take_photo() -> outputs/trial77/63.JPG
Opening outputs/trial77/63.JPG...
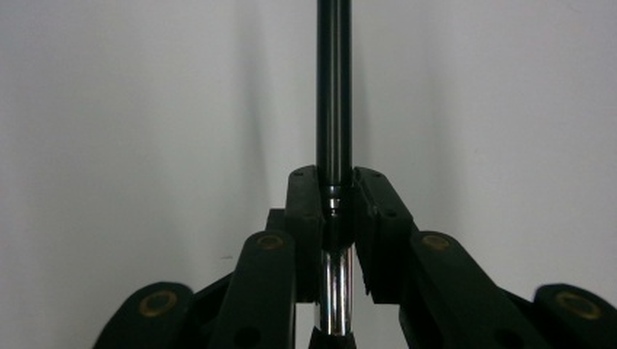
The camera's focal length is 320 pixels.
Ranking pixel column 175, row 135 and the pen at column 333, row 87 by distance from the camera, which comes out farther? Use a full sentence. Of the pair pixel column 175, row 135 and the pen at column 333, row 87, the one farther out is pixel column 175, row 135.
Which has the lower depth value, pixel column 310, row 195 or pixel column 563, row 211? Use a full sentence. Weighing pixel column 310, row 195 against pixel column 563, row 211 for camera distance, the nearer is pixel column 310, row 195.
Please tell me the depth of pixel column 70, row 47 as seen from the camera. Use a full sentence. Along the camera's viewing axis, pixel column 70, row 47 is 15.4 centimeters out.
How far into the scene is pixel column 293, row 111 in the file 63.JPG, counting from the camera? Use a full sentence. From the lens, pixel column 293, row 111 in the file 63.JPG is about 16.8 centimeters away.
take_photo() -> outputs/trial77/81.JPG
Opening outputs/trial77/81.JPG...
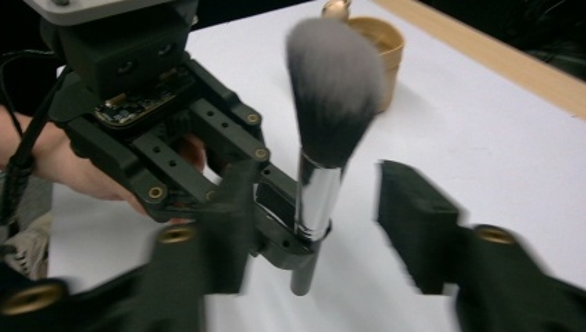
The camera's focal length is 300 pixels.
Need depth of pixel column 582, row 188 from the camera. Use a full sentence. In camera coordinates, pixel column 582, row 188 has a depth of 24.9 centimeters.
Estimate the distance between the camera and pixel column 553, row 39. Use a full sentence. The image puts pixel column 553, row 39 at a depth of 146.8 centimeters.
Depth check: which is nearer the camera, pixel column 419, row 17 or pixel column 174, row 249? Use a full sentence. In the comparison between pixel column 419, row 17 and pixel column 174, row 249, the closer to the camera is pixel column 174, row 249.
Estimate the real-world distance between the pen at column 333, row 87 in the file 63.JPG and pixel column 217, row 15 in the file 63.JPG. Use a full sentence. The estimated distance from pixel column 217, row 15 in the file 63.JPG to the pen at column 333, row 87 in the file 63.JPG is 11.2 centimeters.
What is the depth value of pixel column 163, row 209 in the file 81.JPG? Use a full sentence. Measured from the camera, pixel column 163, row 209 in the file 81.JPG is 12.3 centimeters away.
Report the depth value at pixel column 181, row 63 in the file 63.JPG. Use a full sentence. From the lens, pixel column 181, row 63 in the file 63.JPG is about 16.0 centimeters away.
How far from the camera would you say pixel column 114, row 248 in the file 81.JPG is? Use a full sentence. Along the camera's viewing axis, pixel column 114, row 248 in the file 81.JPG is 23.7 centimeters out.
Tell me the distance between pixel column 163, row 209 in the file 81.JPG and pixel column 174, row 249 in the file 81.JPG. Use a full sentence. From pixel column 163, row 209 in the file 81.JPG to pixel column 174, row 249 in the file 81.JPG it is 6.5 centimeters.
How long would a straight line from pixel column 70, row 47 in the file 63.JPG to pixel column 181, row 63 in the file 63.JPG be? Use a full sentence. A string stretched from pixel column 70, row 47 in the file 63.JPG to pixel column 181, row 63 in the file 63.JPG would measure 5.3 centimeters.
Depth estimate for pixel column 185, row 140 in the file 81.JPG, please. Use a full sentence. Pixel column 185, row 140 in the file 81.JPG is at a depth of 17.8 centimeters.
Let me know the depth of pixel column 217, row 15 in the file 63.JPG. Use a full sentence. From where the picture was taken, pixel column 217, row 15 in the file 63.JPG is about 16.1 centimeters away.
